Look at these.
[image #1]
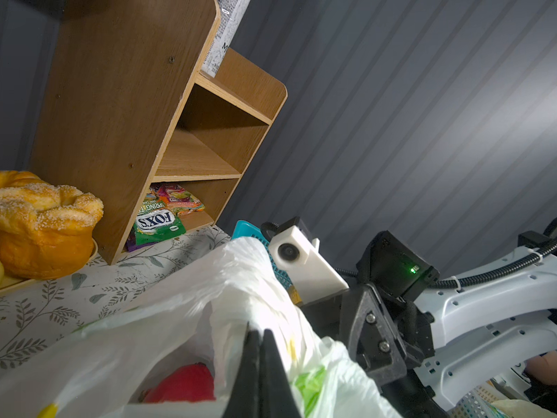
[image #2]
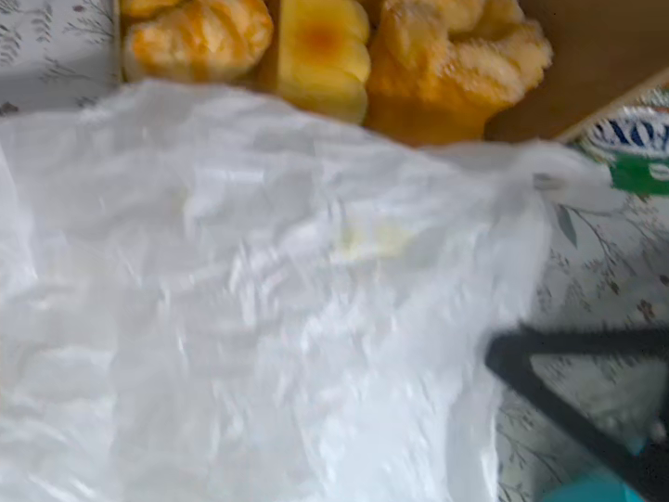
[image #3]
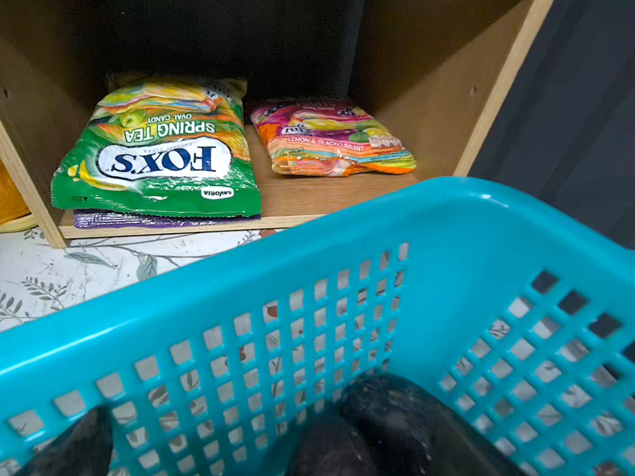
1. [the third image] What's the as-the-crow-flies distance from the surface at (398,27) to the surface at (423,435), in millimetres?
322
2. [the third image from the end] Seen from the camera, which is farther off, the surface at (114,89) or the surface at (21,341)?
surface at (114,89)
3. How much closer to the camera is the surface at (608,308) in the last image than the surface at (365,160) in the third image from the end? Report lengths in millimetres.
525
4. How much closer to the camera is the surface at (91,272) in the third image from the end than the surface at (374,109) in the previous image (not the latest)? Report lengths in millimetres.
154
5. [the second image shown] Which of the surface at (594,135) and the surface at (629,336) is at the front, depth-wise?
surface at (629,336)
